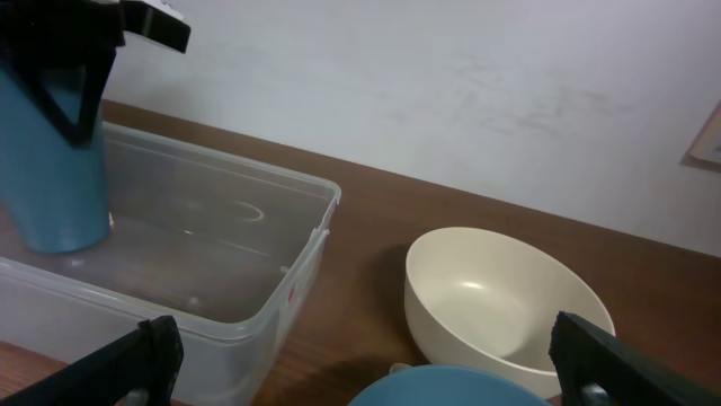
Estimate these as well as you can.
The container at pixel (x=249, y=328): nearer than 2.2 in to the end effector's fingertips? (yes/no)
no
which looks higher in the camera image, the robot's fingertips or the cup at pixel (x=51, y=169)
the cup at pixel (x=51, y=169)
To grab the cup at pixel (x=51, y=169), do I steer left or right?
left
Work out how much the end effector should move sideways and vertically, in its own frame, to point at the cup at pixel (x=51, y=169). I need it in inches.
10 in to the left, 1 in down
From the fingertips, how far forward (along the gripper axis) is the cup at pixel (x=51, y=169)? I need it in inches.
approx. 8 in
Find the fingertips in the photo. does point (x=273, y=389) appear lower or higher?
lower
